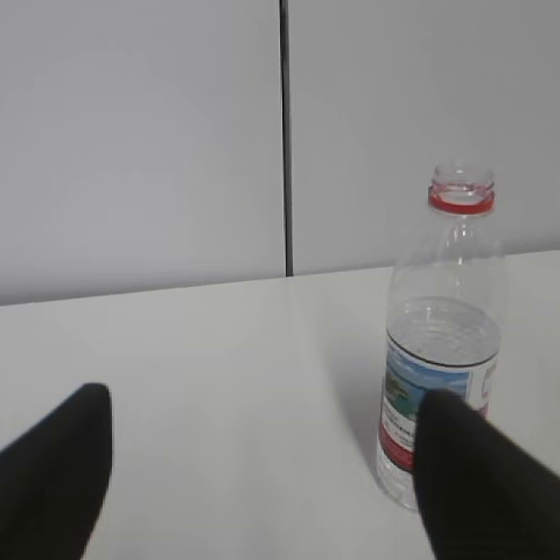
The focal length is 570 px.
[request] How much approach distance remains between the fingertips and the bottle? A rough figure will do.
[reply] 6 in
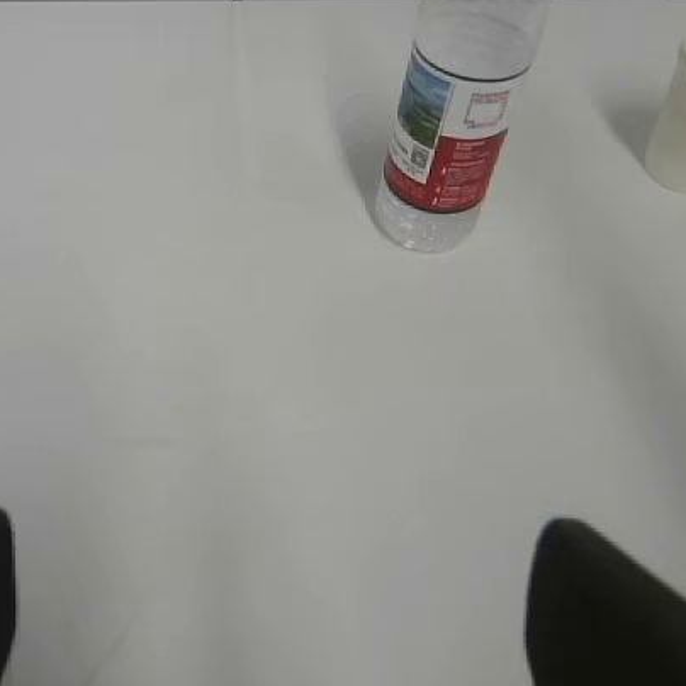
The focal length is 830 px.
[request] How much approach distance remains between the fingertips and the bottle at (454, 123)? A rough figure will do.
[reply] 12 in
